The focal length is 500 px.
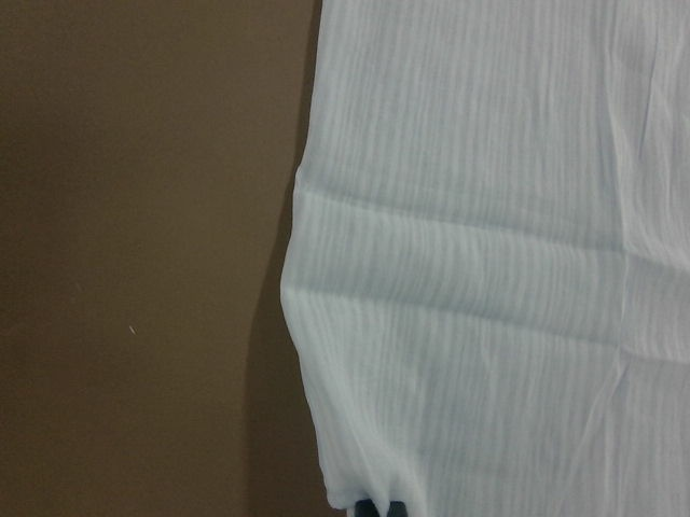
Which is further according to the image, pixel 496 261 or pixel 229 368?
pixel 496 261

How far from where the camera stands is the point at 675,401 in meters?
0.22

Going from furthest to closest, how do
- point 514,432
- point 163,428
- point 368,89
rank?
1. point 368,89
2. point 514,432
3. point 163,428

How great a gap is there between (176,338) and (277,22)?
0.484 ft

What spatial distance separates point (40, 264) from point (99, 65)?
8.7 cm

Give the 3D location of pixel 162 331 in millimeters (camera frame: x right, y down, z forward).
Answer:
(-69, 26, 188)

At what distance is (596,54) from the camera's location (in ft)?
0.81

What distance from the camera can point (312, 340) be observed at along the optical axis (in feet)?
0.63

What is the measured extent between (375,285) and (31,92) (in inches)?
6.27

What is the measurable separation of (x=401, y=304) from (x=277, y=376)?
57mm

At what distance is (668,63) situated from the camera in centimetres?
25.5

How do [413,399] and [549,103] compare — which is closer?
[413,399]

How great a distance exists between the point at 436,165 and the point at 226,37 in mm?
109

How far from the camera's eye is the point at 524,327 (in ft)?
0.70

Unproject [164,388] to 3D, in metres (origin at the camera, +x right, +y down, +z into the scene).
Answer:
(-0.066, 0.047, 0.184)

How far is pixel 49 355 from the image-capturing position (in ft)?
0.59

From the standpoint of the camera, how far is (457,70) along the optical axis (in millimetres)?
234

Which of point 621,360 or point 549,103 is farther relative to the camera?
point 549,103

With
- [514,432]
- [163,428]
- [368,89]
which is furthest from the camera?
[368,89]

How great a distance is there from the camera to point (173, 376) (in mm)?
185

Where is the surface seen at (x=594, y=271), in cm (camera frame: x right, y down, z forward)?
(11.1, 0.5, 22.3)

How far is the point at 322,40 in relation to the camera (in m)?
0.23

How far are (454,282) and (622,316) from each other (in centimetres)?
7.8
